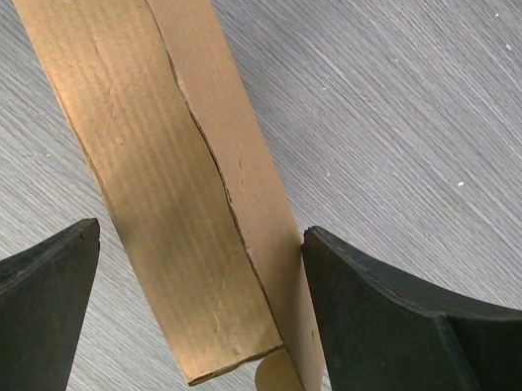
Input: distance from fingertips to the cardboard at (122, 25)?
[A] 5.7 inches [B] 3.1 inches
Output: B
